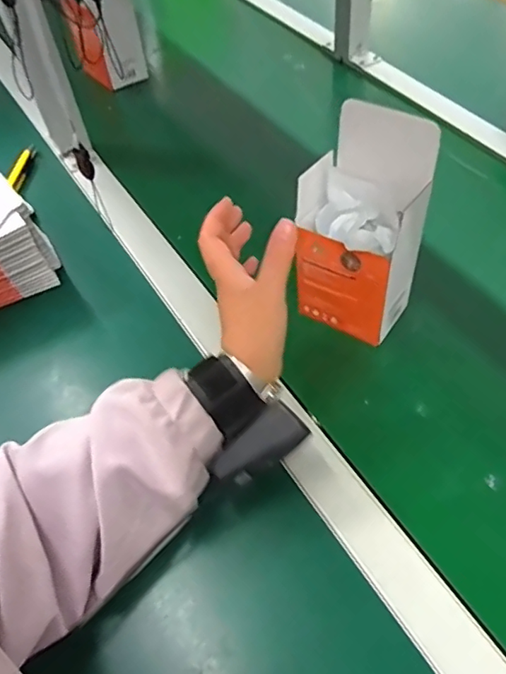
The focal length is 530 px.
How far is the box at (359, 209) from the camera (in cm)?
45.1
